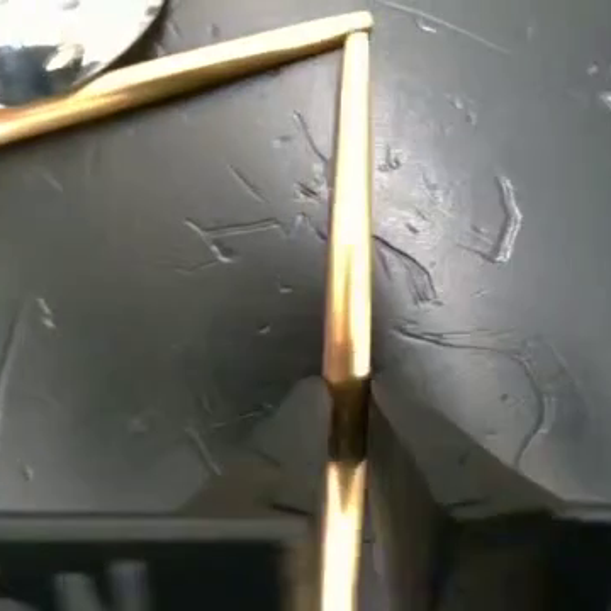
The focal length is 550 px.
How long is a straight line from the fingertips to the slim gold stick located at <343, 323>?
23 millimeters
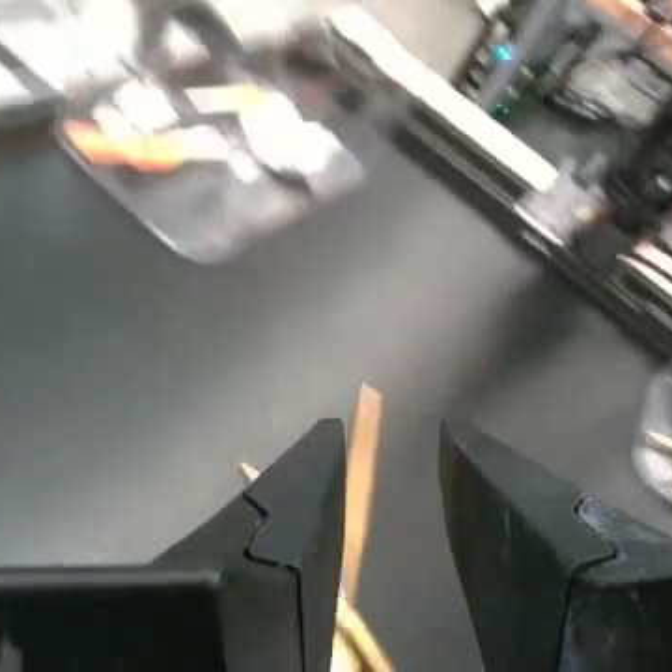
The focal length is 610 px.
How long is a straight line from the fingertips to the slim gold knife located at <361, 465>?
249 millimeters
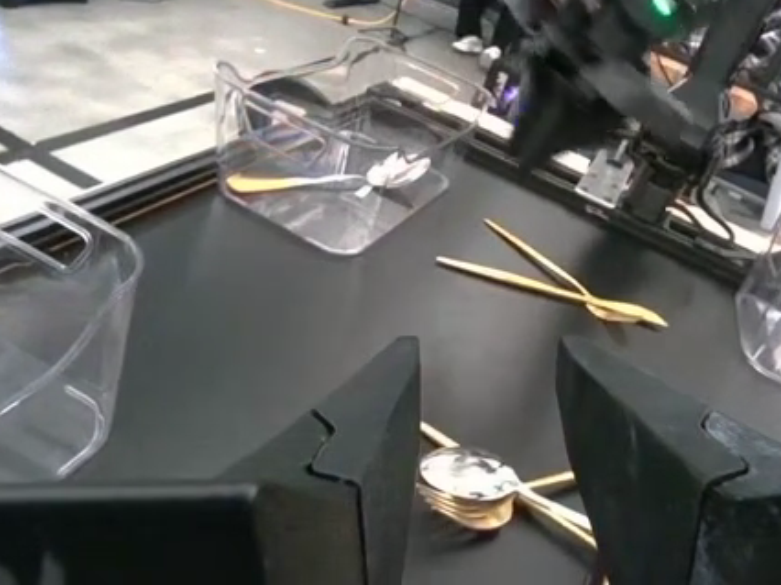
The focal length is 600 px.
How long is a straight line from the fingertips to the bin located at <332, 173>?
404 millimeters
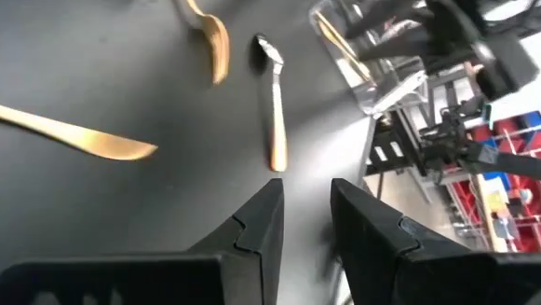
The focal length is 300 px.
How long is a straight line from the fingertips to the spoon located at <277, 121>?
220 millimeters
